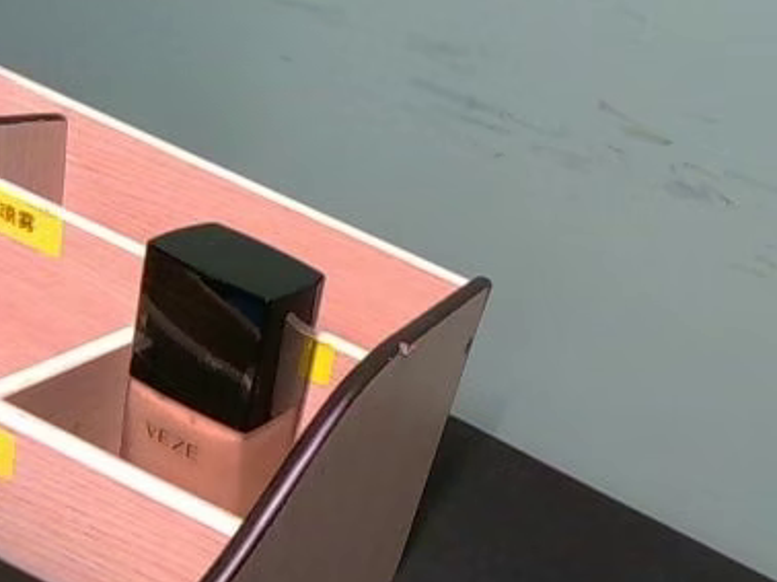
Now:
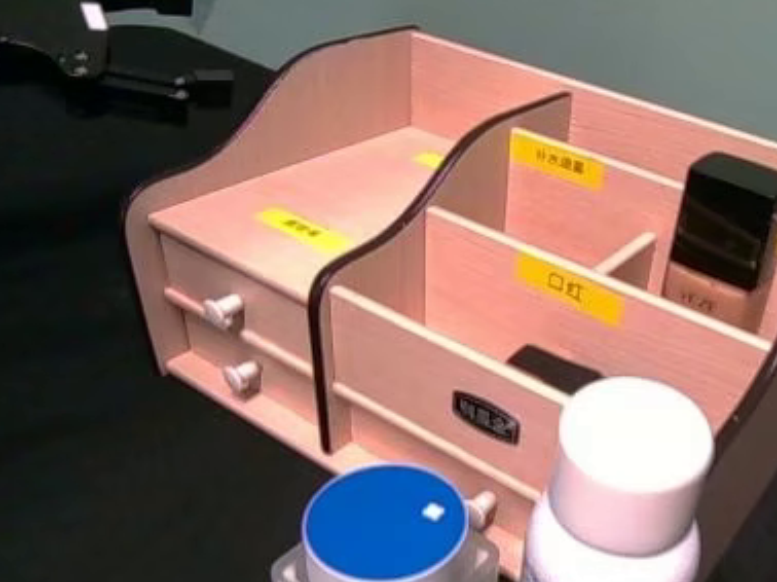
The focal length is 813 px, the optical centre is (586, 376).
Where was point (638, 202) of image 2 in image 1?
[115, 282]
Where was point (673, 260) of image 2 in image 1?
[133, 376]
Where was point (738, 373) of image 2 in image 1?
[197, 569]
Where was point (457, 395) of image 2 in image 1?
out of view
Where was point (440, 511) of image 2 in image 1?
out of view
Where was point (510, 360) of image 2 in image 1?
out of view
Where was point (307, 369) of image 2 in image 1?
out of view
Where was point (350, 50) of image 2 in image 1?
out of view
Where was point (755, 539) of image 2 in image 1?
out of view
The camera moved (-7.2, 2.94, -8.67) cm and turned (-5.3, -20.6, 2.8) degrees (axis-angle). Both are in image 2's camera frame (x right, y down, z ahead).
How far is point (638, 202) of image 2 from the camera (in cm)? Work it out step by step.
In image 1: (115, 282)
Lens distortion: small
Without the rotation = (115, 282) rotated by (5.3, 20.6, -2.8) degrees = (442, 235)
Shift in x = 442 - 638 = -196 px
Pixels from centre = 442 - 586 = -144 px
Depth = (focal length · move right - pixels from centre · move ahead) / shift = (813 · (-7.2) - (-144) · (-8.67)) / (-196) = (-5853.6 - 1248.48) / (-196) = -7102.08 / (-196) = 36.2 cm
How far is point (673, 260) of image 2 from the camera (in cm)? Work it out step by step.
In image 1: (133, 376)
Lens distortion: small
Without the rotation = (133, 376) rotated by (5.3, 20.6, -2.8) degrees = (462, 317)
Shift in x = 462 - 673 = -211 px
Pixels from centre = 462 - 586 = -124 px
Depth = (focal length · move right - pixels from centre · move ahead) / shift = (813 · (-7.2) - (-124) · (-8.67)) / (-211) = (-5853.6 - 1075.08) / (-211) = -6928.68 / (-211) = 32.8 cm
